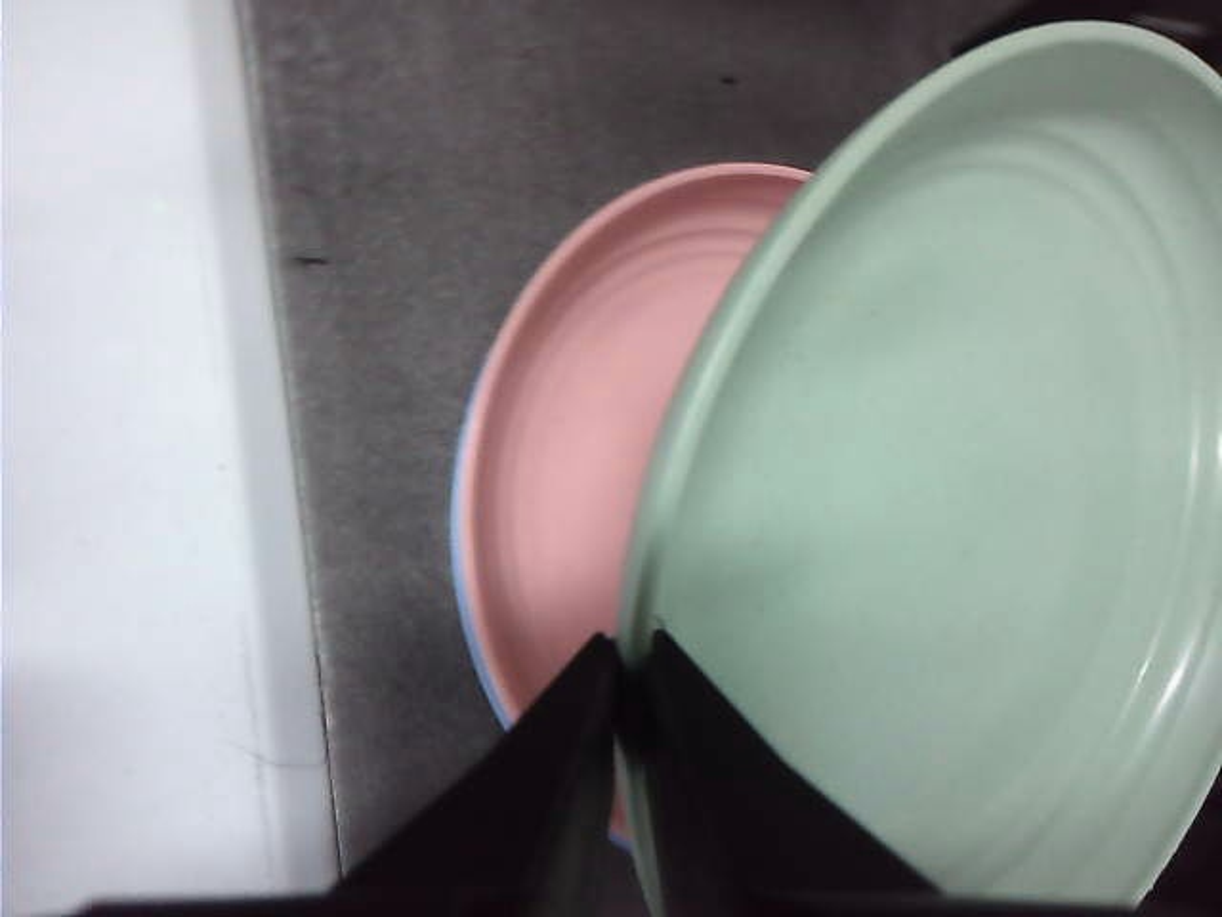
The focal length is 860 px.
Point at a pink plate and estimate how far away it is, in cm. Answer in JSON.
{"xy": [575, 440], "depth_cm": 24.7}
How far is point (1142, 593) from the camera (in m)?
0.217
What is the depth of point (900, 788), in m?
0.188
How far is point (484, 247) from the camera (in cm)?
25.6
